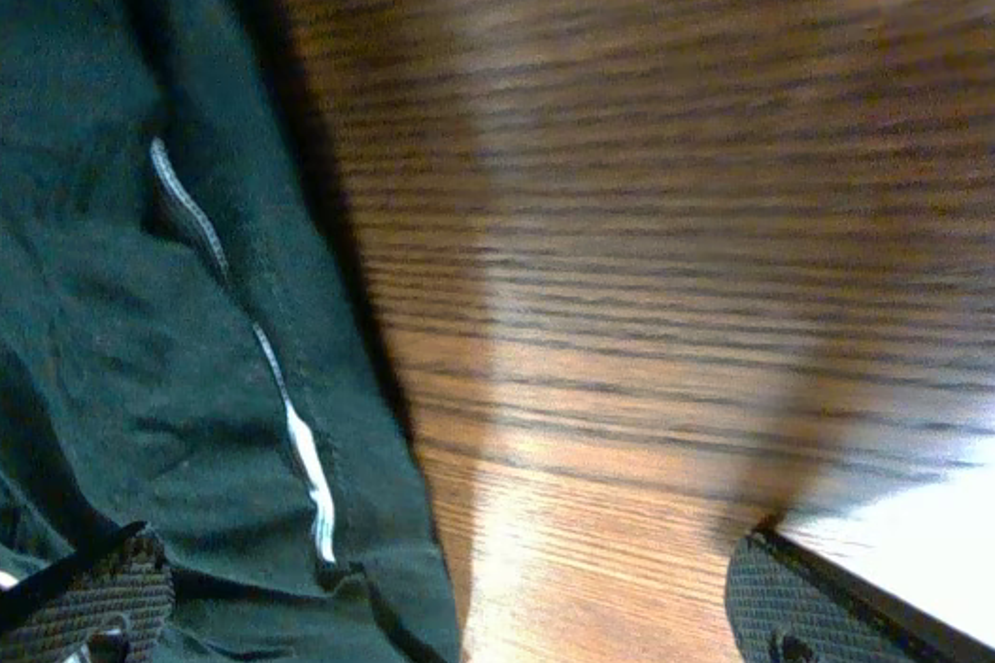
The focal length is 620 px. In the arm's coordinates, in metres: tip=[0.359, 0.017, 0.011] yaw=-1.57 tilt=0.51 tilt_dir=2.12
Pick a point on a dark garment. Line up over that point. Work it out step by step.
Dark garment: pixel (59, 293)
Spot straight below the gripper: (501, 456)
Error right in the image ≈ -0.101 m
Error up in the image ≈ 0.009 m
Image right, in the arm's axes = (cos(yaw), sin(yaw)) = (cos(-1.57), sin(-1.57)) = (0.001, -1.000)
Image up, in the arm's axes = (-sin(yaw), cos(yaw)) = (1.000, 0.001)
Move = error right × image right + error up × image up = -0.101 × (0.001, -1.000) + 0.009 × (1.000, 0.001) = (0.009, 0.101) m
Goal = tip + move = (0.359, 0.017) + (0.009, 0.101) = (0.368, 0.118) m
Distance to move = √(0.009² + 0.101²) = 0.101 m
Already lined up (within 0.02 m)? 0.101 ≥ 0.02, so no
